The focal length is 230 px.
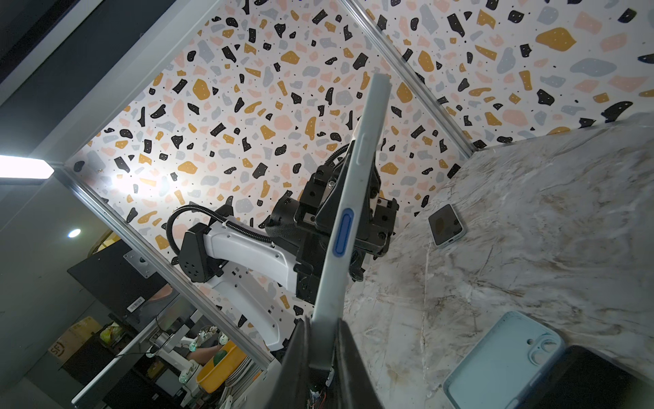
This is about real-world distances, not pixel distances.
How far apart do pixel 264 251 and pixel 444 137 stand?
2.545 feet

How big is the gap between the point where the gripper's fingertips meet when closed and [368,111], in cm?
9.9

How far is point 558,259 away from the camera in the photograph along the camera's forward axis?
0.339 m

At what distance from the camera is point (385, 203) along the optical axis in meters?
0.260

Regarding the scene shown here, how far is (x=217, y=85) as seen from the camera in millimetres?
796

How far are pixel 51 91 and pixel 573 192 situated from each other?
119.78 inches

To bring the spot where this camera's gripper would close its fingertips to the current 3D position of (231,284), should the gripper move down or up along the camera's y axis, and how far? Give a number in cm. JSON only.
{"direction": "down", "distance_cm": 9.7}

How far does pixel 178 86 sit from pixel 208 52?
0.147m

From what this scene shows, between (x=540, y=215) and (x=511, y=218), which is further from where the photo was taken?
(x=511, y=218)

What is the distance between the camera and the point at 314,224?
223 millimetres

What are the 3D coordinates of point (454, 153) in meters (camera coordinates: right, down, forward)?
(0.484, -0.169, 0.844)

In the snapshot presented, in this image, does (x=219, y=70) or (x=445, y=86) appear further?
(x=219, y=70)

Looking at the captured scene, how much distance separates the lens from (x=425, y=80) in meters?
0.778

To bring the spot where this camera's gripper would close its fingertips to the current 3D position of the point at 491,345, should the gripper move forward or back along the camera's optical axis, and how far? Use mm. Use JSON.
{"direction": "forward", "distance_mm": 227}

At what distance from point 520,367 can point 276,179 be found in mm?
724

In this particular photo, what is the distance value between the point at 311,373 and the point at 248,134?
68.8cm

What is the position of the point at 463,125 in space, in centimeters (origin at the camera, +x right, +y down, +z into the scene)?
(48.7, -24.8, 79.1)

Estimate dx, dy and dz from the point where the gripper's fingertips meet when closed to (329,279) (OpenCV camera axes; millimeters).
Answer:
(4, -21, 0)

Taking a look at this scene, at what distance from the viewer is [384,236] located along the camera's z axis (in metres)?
0.231

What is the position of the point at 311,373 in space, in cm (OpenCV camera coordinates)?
(-2.1, 32.1, 46.0)

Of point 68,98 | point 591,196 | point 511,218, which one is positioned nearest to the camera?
point 591,196

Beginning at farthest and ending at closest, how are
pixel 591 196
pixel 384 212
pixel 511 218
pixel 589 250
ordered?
pixel 511 218 > pixel 591 196 > pixel 589 250 > pixel 384 212

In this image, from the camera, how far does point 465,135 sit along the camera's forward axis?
81.4cm

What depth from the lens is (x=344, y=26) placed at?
797mm

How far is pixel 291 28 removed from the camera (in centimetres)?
79.5

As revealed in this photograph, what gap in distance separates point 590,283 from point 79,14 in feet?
8.281

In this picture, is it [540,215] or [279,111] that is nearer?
[540,215]
